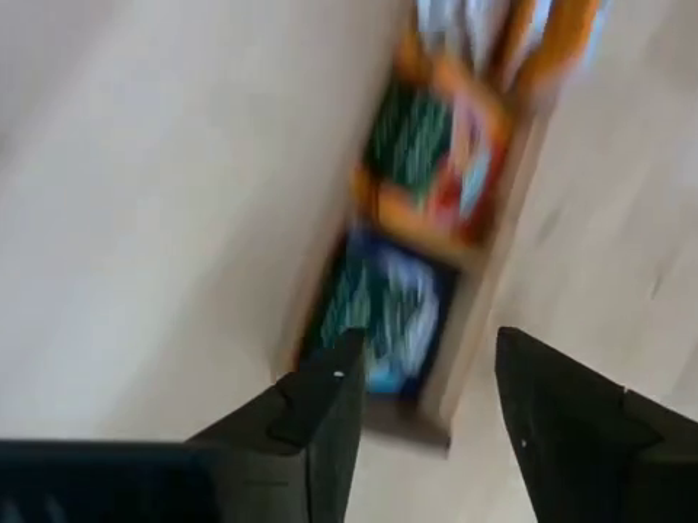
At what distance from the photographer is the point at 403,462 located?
10.18 inches

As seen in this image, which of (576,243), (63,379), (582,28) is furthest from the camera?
(576,243)

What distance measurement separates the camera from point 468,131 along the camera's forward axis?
195 millimetres

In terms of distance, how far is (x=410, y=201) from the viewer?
192 millimetres

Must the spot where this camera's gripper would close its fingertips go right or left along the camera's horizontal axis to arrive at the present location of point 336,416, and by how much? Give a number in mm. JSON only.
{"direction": "left", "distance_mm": 18}

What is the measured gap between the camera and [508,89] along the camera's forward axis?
197mm

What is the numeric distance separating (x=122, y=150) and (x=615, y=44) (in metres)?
0.29

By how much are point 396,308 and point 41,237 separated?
0.16 meters

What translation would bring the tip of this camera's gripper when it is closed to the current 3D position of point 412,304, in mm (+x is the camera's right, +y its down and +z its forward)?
(12, -1, 96)

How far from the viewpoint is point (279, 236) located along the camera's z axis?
0.24m

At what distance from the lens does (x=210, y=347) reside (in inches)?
9.17

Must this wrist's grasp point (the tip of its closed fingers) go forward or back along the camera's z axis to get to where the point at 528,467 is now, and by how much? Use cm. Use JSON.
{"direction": "back", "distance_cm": 2.7}

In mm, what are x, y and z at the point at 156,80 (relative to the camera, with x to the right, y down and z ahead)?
(-90, -85, 225)

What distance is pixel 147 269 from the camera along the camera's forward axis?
225 mm

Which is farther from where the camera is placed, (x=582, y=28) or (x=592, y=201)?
(x=592, y=201)

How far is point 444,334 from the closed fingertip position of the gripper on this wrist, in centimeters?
11.2

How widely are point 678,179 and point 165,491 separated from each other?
362mm

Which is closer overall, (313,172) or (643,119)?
(313,172)

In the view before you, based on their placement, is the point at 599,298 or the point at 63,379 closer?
the point at 63,379

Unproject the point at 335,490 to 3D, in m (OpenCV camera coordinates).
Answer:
(-0.002, 0.039, 0.080)

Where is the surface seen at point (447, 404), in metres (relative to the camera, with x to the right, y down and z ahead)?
(0.045, 0.066, 0.213)

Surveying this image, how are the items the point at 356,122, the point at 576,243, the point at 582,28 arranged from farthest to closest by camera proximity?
1. the point at 576,243
2. the point at 356,122
3. the point at 582,28

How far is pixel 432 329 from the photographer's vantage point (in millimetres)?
213

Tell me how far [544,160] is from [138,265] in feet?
0.76

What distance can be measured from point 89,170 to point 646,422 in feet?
0.76

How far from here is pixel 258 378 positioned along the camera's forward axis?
0.24m

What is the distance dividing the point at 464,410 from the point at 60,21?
10.96 inches
